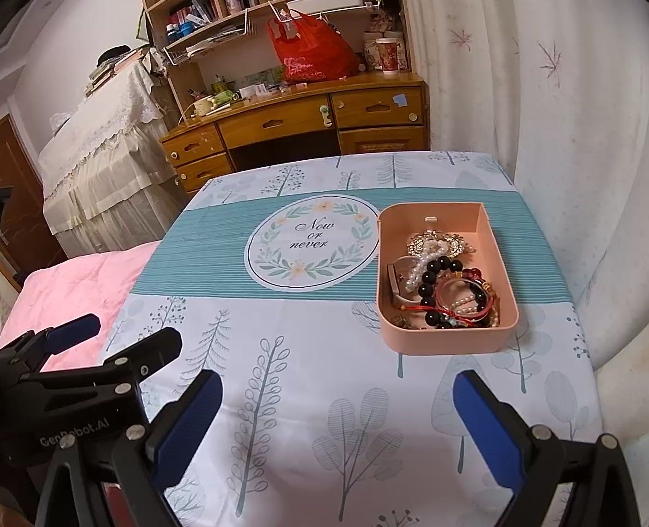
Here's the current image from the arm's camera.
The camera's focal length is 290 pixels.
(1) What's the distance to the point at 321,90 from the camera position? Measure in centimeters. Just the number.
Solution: 91
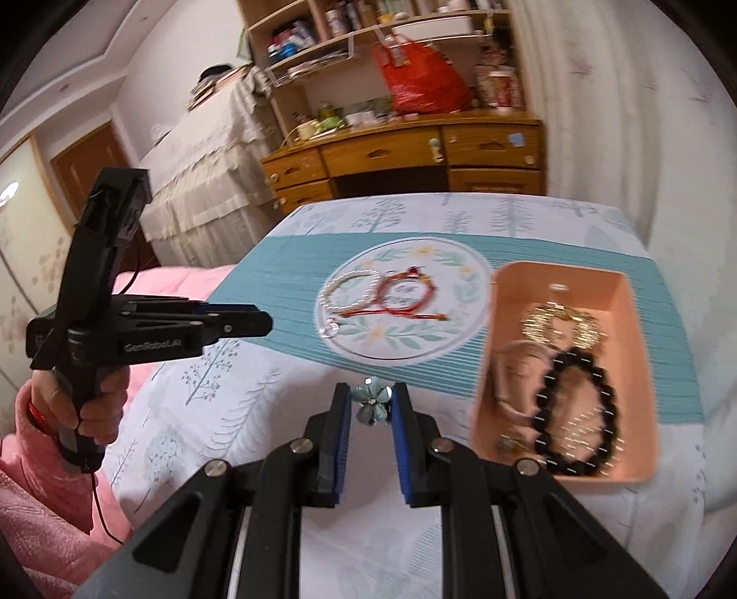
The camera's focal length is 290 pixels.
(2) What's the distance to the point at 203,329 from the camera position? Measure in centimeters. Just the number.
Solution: 14
